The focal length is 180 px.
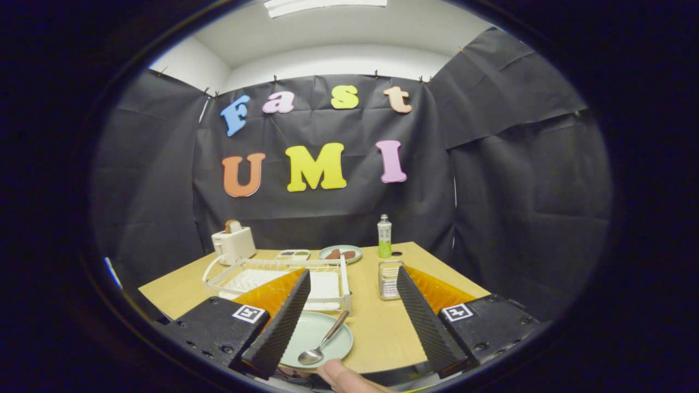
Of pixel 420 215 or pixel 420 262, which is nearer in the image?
pixel 420 262

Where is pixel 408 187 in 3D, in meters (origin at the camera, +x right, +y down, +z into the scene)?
(0.316, -0.089, 1.002)

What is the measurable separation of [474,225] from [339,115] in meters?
1.097

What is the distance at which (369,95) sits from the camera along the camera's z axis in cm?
101.0

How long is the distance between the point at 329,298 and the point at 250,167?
0.977 m

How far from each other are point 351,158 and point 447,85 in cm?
89.6

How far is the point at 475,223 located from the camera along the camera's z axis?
78.1 cm

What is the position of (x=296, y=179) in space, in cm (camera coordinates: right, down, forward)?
(-33.2, -14.1, 97.0)

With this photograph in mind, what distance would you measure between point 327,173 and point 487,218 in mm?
916

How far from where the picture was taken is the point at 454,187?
3.192 ft

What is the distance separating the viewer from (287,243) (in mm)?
955

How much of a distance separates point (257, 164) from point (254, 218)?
38.0 centimetres

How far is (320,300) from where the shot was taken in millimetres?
320

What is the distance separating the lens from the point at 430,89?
3.260 ft

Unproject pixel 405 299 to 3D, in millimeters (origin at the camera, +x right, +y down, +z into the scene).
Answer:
(39, 87, 110)

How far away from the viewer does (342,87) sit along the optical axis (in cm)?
98.8

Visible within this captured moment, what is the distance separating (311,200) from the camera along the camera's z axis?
0.977 metres

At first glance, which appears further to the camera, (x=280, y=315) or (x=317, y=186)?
(x=317, y=186)

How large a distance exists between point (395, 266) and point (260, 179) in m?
0.902

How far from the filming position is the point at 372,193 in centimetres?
98.6

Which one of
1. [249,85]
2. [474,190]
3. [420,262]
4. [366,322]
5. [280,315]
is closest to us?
[280,315]

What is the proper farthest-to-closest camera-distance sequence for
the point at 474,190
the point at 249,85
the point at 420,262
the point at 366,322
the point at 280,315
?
1. the point at 249,85
2. the point at 474,190
3. the point at 420,262
4. the point at 366,322
5. the point at 280,315
